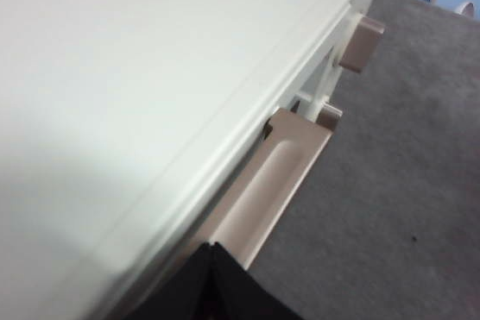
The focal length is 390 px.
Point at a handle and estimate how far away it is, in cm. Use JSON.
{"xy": [273, 190], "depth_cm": 15.1}
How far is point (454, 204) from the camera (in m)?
0.372
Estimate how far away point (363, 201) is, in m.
0.372
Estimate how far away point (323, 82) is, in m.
0.263
